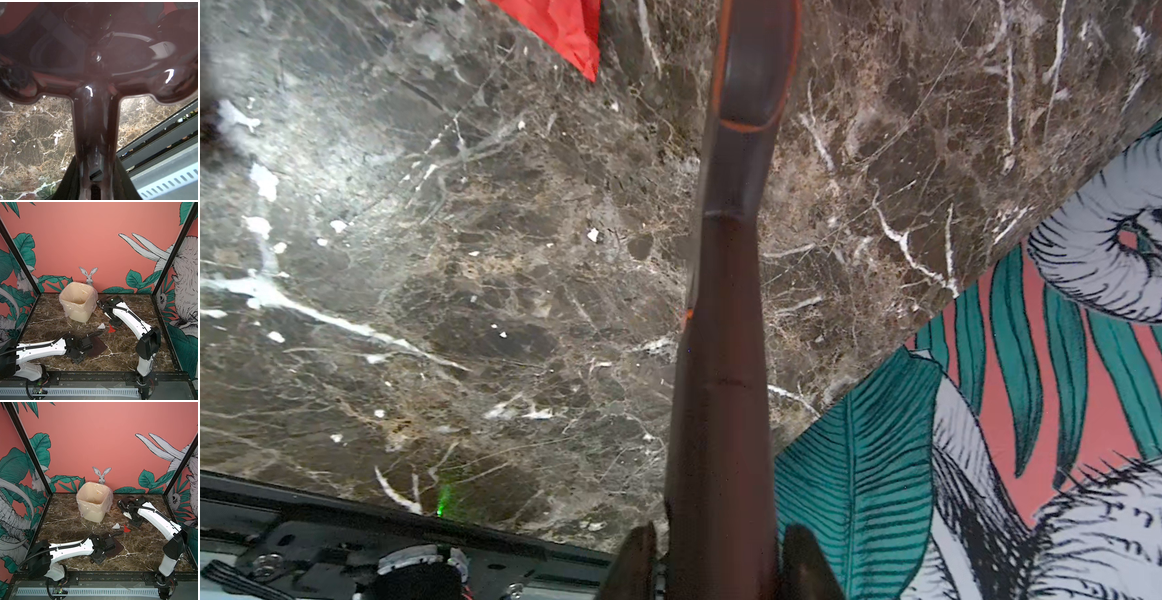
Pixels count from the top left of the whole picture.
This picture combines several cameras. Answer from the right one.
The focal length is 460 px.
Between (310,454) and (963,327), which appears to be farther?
(963,327)

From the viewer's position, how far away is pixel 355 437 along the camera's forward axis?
290 millimetres

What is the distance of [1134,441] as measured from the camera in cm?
36.4

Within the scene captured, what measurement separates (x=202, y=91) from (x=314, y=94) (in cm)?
3.3

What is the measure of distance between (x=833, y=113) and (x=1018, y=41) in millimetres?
144

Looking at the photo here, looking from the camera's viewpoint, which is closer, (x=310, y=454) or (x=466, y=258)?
(x=466, y=258)

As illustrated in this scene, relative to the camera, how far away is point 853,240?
342 millimetres

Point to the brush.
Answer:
(755, 43)

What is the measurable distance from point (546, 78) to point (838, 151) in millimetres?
180

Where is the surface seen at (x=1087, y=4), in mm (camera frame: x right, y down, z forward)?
(277, -189, 291)

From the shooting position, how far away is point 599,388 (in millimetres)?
337

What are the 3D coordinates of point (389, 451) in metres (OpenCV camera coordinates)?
(-0.179, 0.088, 0.305)

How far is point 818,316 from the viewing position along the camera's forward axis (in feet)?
1.238

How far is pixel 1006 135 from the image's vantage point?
1.096 feet

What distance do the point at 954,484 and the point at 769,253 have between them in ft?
0.985

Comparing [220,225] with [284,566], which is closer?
[220,225]

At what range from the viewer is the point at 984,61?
29.0 cm

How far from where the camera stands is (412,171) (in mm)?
219
